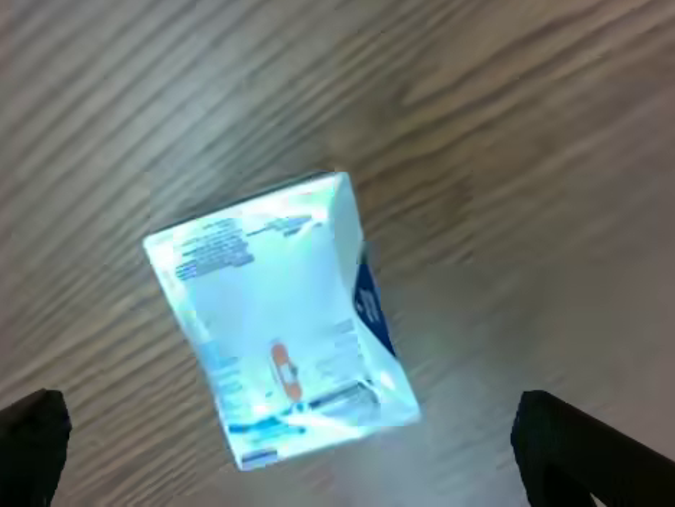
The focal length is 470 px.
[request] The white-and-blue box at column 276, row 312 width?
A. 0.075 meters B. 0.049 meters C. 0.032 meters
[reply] A. 0.075 meters
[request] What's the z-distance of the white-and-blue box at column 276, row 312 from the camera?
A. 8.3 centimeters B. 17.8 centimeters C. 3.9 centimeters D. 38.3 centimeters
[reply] B. 17.8 centimeters
